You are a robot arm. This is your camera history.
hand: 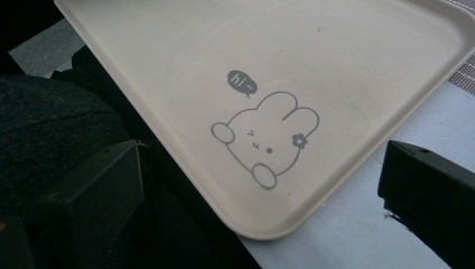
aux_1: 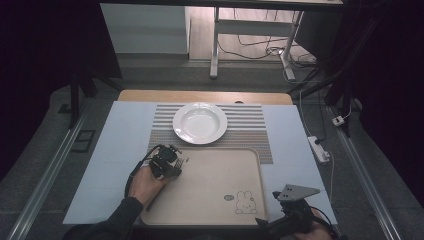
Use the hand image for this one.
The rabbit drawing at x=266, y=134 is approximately 6.8 cm in width.
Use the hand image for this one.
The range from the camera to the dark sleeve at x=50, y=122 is 18.7 cm.
